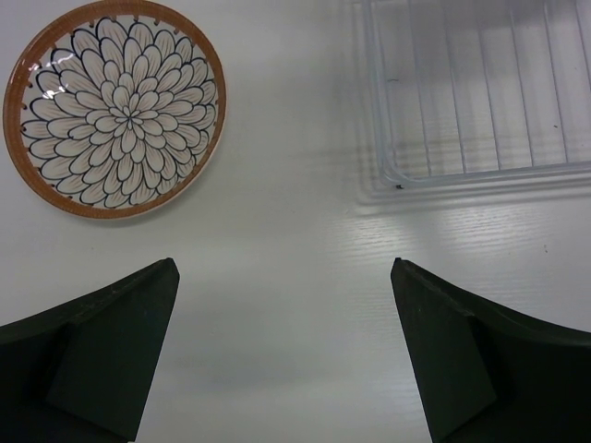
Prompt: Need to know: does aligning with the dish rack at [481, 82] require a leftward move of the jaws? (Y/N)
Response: N

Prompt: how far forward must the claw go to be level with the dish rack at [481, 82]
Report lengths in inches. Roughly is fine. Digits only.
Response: 9

